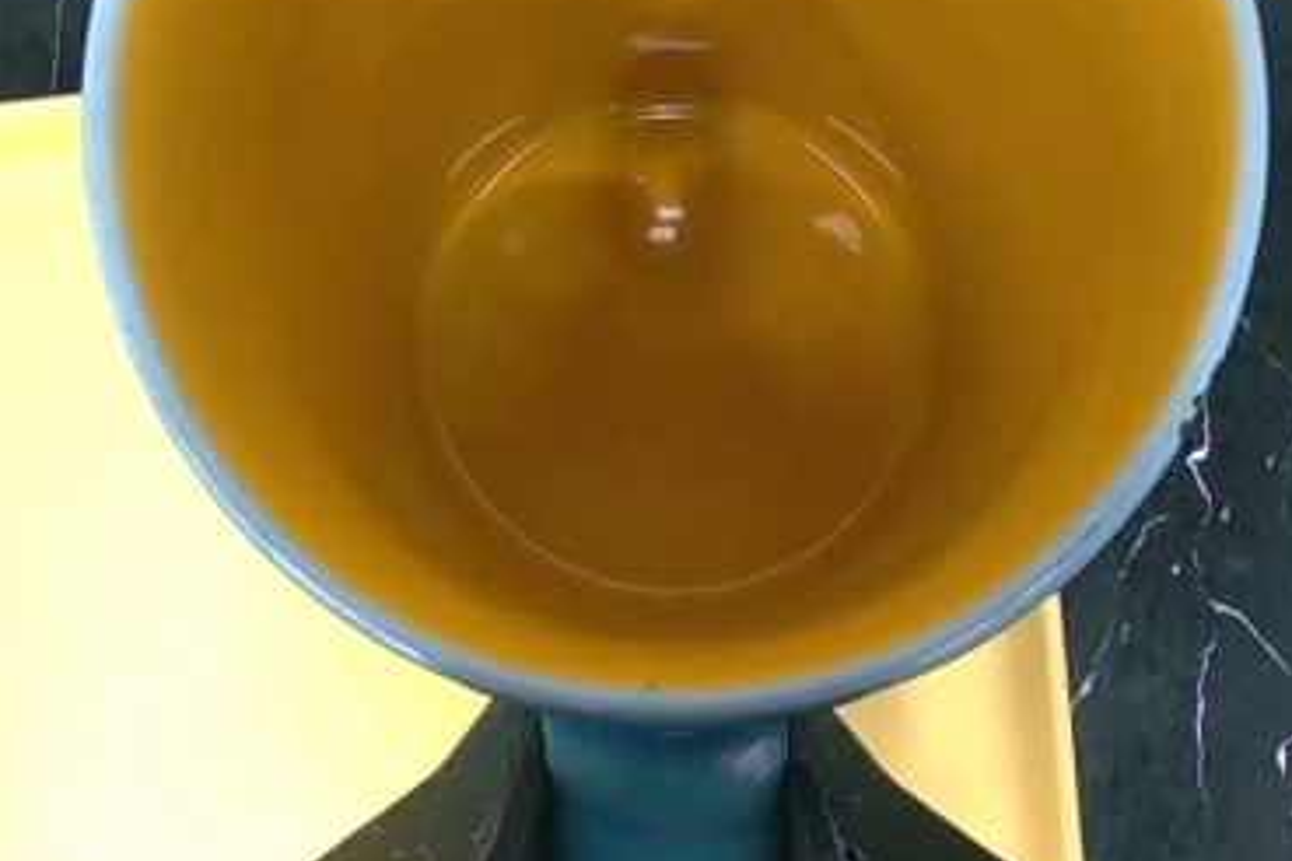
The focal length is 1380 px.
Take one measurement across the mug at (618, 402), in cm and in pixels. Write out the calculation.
True span ≈ 7.4 cm
Edges: (155, 402), (1192, 402)
Span in the image = 1192 - 155 = 1037 px
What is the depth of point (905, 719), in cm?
21.2
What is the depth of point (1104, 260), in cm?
11.8
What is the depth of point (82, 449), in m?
0.214
